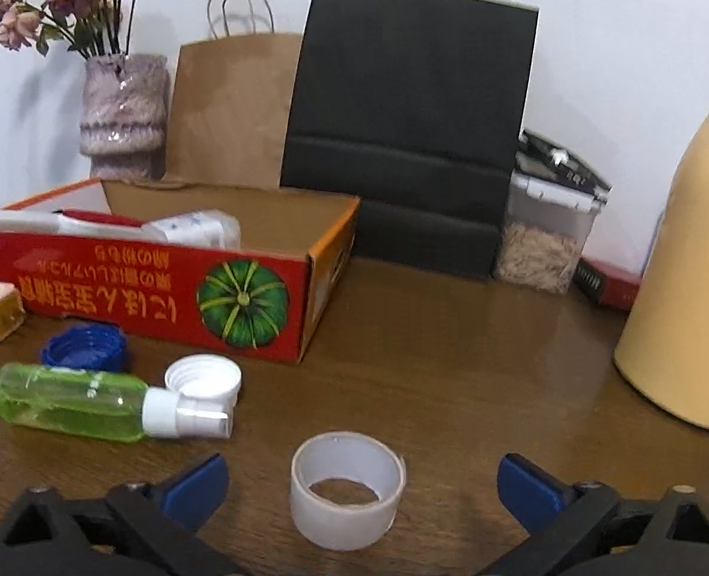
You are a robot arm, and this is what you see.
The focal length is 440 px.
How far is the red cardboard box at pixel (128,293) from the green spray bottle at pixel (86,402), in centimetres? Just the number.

11.1

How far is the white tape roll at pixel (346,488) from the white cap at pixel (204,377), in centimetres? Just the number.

9.8

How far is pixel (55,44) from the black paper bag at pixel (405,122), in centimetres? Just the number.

70.8

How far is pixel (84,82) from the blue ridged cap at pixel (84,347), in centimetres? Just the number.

48.3

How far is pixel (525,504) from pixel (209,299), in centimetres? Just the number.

21.2

